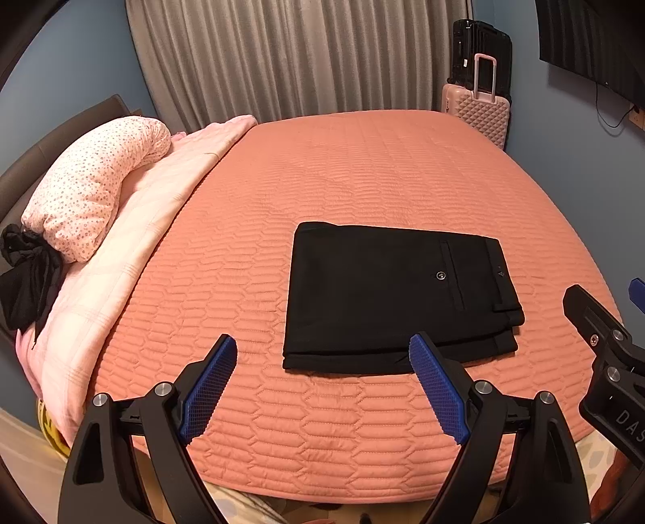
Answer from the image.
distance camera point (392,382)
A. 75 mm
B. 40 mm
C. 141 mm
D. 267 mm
D
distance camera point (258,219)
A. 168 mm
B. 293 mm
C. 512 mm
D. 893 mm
C
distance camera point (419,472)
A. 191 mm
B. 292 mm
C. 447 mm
A
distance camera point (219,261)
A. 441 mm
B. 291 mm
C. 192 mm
A
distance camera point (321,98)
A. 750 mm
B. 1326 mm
B
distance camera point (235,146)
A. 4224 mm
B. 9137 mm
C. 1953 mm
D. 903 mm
D
